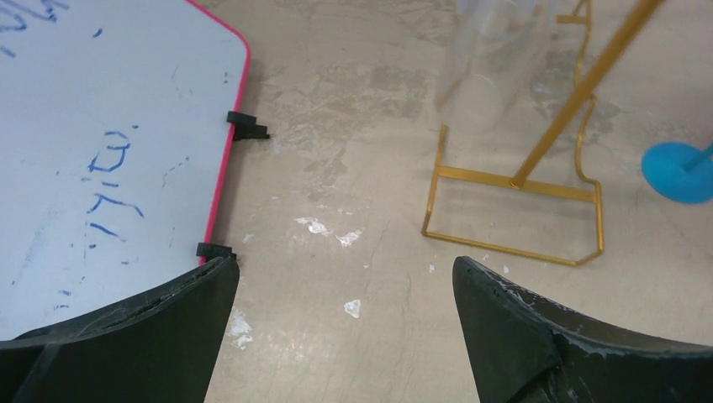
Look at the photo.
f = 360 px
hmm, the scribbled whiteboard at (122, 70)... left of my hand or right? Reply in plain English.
The scribbled whiteboard at (122, 70) is positioned to the gripper's left.
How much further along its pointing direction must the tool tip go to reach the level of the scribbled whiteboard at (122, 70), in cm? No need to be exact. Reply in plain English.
The forward distance from the fingertips along the gripper's axis to the scribbled whiteboard at (122, 70) is 23 cm.
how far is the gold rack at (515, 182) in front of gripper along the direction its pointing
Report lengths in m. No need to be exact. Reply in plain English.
The fingertips would come level with the gold rack at (515, 182) after a forward move of 0.15 m.
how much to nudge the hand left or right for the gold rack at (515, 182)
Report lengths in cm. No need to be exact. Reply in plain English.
Laterally, the gold rack at (515, 182) lies away from the gripper tips by 15 cm right.
